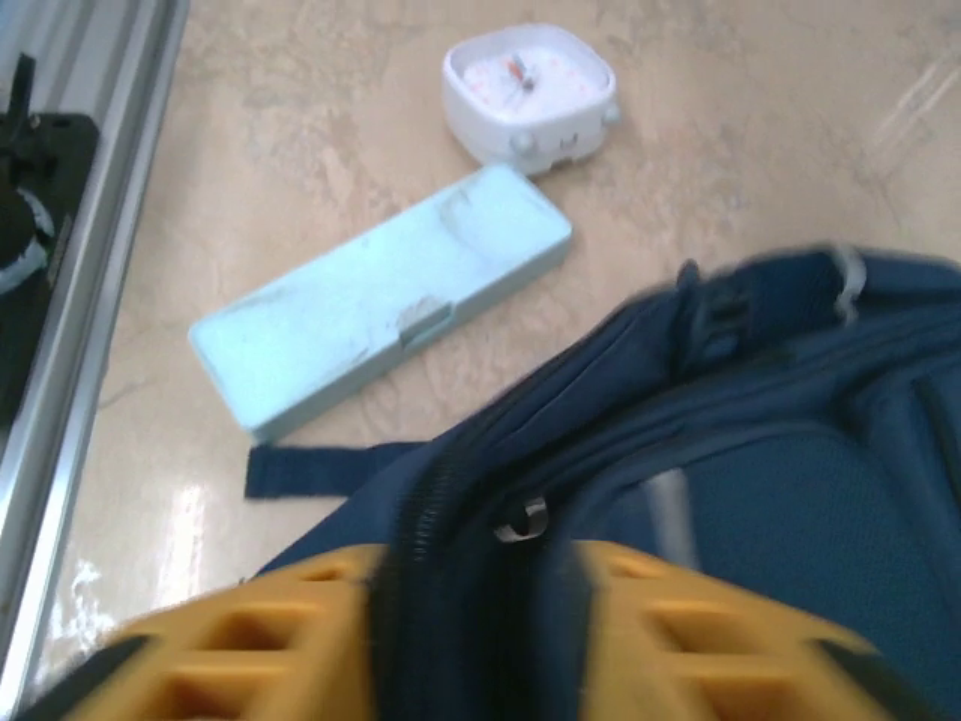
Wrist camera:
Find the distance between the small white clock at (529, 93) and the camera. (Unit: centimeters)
About 33.6 centimeters.
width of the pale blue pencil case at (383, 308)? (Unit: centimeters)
About 6.7 centimeters.
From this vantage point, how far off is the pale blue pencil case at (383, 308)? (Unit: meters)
About 0.288 meters.
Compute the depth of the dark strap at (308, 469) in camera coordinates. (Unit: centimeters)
About 27.3 centimeters.
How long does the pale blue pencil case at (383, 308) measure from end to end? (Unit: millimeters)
About 193 millimeters.
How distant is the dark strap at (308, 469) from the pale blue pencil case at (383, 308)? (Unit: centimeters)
About 8.3 centimeters.
